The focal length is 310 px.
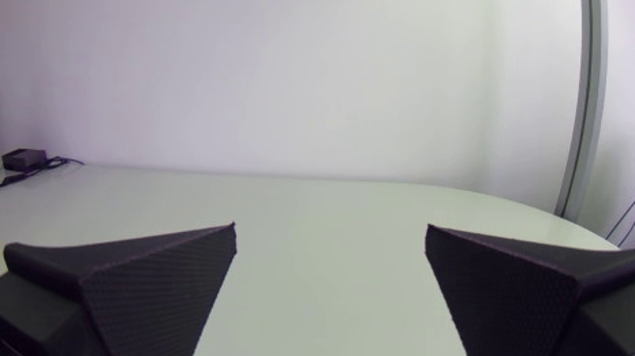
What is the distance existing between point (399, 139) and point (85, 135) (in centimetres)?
101.3

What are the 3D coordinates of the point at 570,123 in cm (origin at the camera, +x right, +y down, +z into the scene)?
(76.0, -14.9, 70.0)

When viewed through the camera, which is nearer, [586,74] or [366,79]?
[586,74]

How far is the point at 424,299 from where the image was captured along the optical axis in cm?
37.8

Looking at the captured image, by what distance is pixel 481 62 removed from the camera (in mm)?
673

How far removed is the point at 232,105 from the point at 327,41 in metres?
0.29

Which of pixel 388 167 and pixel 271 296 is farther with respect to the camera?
pixel 388 167

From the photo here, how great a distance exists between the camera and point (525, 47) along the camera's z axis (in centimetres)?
64.1

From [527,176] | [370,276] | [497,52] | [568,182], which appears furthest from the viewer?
[527,176]

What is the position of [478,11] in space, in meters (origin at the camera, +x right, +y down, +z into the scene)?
(0.404, -0.415, 0.625)

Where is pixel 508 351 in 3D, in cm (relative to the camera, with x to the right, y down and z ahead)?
(4.6, 4.4, 5.7)

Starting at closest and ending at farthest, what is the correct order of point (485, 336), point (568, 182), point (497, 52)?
point (485, 336)
point (568, 182)
point (497, 52)

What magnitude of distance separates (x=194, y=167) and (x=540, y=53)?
1028 millimetres

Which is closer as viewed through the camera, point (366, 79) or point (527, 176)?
point (366, 79)

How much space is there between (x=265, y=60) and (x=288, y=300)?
56.8 cm

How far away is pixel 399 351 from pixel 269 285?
197 millimetres

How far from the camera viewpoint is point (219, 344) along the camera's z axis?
30.5 centimetres

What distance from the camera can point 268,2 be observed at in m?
0.67

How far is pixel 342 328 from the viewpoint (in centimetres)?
33.9

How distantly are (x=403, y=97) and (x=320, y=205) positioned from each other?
1.095ft

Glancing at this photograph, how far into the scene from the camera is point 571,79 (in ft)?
2.14

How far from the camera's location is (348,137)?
0.78 metres

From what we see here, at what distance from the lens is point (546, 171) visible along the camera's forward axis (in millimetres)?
762
